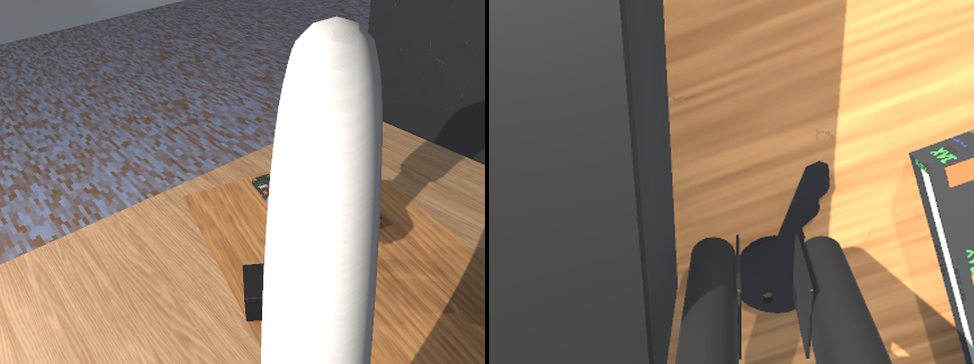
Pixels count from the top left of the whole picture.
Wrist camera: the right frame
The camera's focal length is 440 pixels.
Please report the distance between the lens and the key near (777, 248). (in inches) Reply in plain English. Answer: The key near (777, 248) is at a depth of 5.6in.
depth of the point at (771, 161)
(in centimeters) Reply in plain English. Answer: Relative to the camera, the point at (771, 161) sits at a depth of 13.3cm.
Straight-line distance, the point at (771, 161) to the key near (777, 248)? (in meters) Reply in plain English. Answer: Between the point at (771, 161) and the key near (777, 248), the distance is 0.029m.
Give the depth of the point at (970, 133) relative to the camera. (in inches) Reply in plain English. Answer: Along the camera's viewing axis, the point at (970, 133) is 5.1in out.
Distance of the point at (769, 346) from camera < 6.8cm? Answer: No.
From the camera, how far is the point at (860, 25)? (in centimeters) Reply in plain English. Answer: The z-distance from the camera to the point at (860, 25) is 11.7cm.
